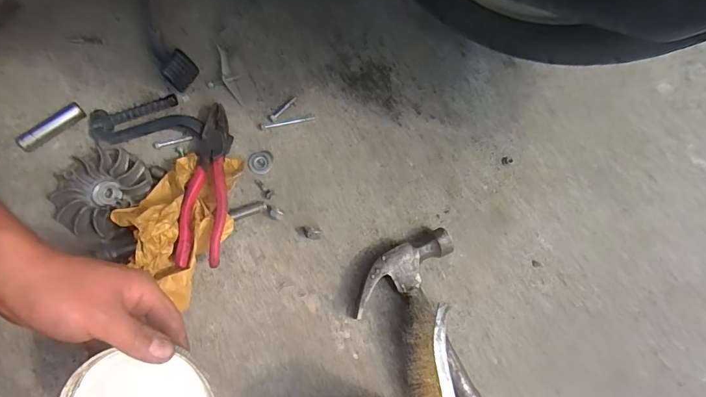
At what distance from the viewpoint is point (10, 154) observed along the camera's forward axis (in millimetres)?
484

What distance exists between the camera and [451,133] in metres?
0.566

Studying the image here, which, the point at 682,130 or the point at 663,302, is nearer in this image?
the point at 663,302

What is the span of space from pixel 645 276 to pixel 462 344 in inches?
9.83

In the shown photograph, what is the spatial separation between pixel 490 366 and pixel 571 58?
361mm

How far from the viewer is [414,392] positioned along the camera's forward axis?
0.452m

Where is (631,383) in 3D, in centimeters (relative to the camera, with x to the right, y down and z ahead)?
(32.3, 21.5, 50.7)

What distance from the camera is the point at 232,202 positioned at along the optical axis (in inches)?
19.84

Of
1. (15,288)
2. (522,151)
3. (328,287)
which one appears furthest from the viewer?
(522,151)

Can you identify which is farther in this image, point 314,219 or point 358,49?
point 358,49

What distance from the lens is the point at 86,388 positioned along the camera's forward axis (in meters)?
0.330

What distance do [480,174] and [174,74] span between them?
401mm

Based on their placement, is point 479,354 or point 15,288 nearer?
point 15,288

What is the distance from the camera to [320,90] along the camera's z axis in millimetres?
557

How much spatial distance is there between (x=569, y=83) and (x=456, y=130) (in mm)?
178

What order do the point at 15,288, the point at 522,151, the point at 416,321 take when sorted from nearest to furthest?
the point at 15,288 < the point at 416,321 < the point at 522,151

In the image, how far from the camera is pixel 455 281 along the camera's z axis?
0.520 metres

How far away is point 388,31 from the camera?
0.581 metres

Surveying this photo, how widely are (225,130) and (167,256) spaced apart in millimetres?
162

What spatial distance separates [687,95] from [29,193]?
0.866 m

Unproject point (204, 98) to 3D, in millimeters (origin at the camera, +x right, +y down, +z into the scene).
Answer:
(-192, -128, 533)

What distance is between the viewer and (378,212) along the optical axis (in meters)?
0.529

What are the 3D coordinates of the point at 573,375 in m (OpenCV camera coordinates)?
(0.257, 0.208, 0.506)
